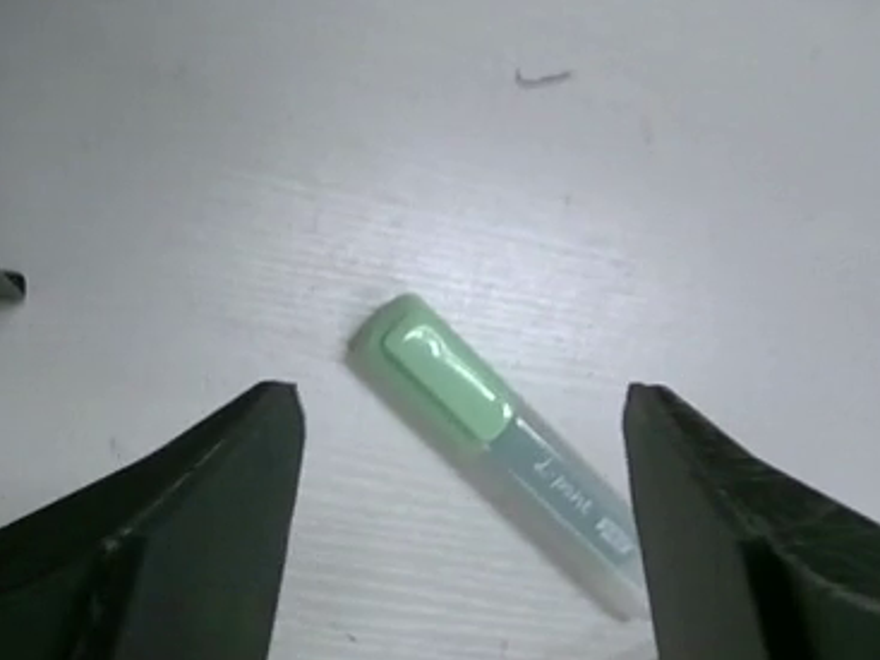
sideways move needed to align with the pale green marker near column 406, row 351? In meters, please. No need to be exact.
0.02 to the left
